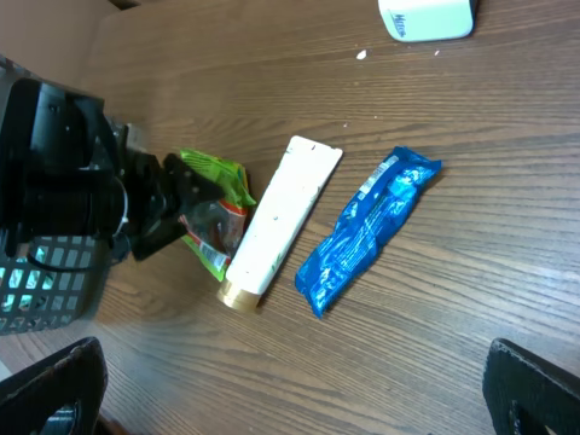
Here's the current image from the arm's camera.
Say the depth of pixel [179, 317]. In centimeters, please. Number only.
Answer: 54.4
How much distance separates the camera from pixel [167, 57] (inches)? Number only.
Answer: 28.4
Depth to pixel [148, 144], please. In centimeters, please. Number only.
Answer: 69.0
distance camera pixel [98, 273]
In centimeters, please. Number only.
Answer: 65.5
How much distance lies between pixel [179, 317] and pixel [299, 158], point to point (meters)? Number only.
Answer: 0.277
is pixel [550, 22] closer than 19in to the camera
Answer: yes
